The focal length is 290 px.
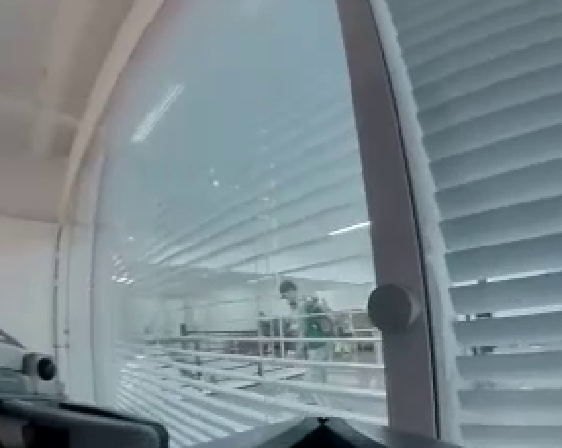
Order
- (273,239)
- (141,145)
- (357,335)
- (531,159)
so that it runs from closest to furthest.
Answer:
(531,159) → (357,335) → (273,239) → (141,145)

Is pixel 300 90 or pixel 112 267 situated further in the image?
pixel 112 267

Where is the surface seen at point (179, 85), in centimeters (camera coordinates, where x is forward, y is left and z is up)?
(70.3, 24.7, 33.5)

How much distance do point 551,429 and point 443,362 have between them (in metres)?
0.084

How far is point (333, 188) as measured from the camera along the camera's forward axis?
29.7cm

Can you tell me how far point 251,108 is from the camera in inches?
17.72

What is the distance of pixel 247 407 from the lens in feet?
1.102

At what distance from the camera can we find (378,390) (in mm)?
211

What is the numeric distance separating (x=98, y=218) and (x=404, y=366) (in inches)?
46.01

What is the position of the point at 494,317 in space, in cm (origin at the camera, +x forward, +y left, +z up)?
(15.5, -13.7, -5.7)

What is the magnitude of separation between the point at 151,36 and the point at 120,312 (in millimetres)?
1041

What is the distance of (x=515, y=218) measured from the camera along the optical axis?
16.1cm

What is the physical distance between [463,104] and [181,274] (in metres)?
0.475

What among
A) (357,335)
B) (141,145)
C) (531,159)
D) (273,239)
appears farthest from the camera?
(141,145)

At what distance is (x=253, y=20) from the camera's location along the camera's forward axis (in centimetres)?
52.2

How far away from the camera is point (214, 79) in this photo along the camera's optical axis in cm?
56.9

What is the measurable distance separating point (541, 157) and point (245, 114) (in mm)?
394

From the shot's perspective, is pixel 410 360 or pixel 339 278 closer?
pixel 410 360

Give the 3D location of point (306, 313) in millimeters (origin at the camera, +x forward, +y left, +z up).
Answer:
(294, -25, -92)

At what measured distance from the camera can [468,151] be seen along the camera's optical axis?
0.193 metres

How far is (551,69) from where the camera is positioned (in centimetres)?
16.1

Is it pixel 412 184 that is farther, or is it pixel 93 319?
pixel 93 319

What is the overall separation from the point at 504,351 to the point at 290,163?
0.962ft
